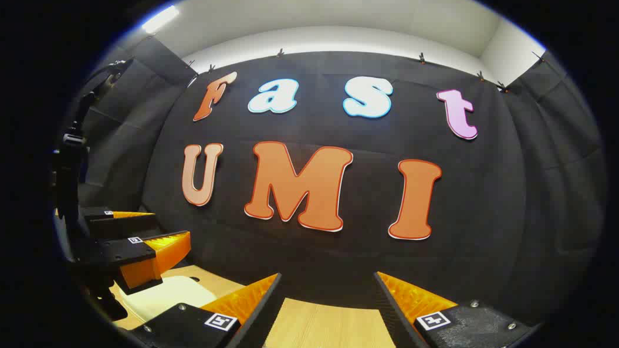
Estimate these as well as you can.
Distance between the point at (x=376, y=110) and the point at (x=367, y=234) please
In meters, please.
0.495
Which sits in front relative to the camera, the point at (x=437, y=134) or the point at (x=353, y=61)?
point at (x=437, y=134)
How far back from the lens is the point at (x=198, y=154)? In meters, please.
0.723
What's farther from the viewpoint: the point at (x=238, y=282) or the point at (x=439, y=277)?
point at (x=238, y=282)
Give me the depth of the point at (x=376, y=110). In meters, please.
0.618
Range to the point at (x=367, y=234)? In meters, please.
0.547
